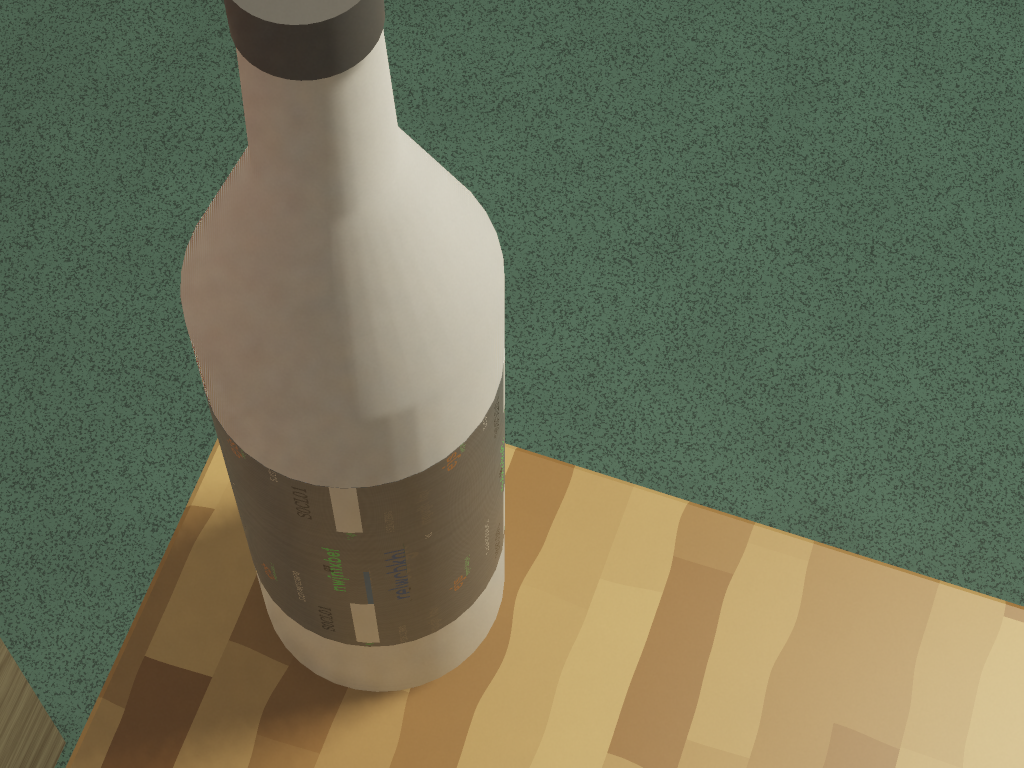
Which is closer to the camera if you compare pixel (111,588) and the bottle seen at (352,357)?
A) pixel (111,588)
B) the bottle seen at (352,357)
B
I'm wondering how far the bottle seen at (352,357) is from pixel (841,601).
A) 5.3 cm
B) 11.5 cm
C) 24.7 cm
C
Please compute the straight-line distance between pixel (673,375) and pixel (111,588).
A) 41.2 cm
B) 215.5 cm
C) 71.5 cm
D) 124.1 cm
A
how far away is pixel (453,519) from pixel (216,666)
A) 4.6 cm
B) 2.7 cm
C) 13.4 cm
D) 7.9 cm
C
